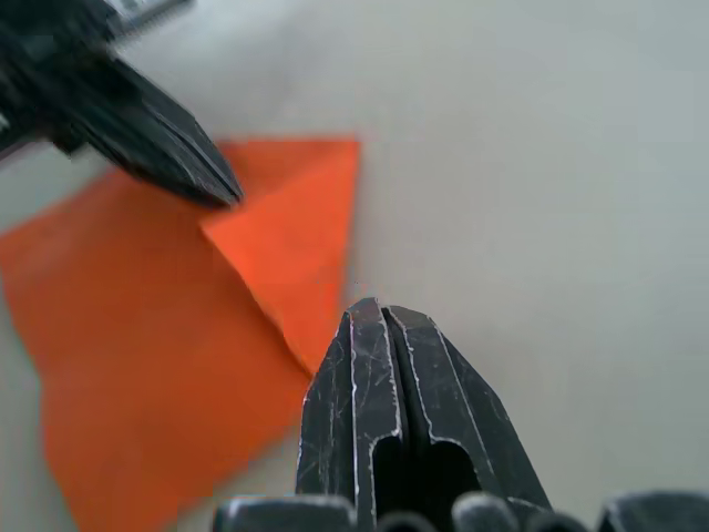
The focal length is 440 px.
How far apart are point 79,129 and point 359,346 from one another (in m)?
0.137

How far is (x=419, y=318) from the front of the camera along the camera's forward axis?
8.0cm

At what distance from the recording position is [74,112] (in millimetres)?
143

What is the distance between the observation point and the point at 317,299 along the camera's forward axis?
130 millimetres

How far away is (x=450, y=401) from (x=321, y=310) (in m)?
0.069

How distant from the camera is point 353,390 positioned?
63 millimetres

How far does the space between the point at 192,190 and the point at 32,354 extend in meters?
0.084

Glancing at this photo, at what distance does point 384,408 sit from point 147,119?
14.0cm

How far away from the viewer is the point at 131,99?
152mm

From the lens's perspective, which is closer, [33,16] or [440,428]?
[440,428]

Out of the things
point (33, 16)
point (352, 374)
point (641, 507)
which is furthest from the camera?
point (33, 16)

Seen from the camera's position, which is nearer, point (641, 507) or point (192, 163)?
point (641, 507)

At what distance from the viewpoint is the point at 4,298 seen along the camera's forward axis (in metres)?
0.169

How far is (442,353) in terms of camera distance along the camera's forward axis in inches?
2.78

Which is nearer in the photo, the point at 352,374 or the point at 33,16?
the point at 352,374

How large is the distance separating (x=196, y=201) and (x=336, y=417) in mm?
118

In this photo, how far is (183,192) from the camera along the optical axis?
0.497 ft

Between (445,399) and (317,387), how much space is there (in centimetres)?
2.0

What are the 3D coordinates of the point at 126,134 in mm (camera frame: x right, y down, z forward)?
(-78, -44, 146)

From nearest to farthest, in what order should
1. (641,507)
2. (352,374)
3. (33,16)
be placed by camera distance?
(641,507), (352,374), (33,16)

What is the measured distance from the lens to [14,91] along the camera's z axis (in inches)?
5.68

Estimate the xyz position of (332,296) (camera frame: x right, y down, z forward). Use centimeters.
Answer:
(-0.7, 1.0, 13.1)

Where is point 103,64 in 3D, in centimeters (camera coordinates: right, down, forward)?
(-8.8, -6.9, 14.9)
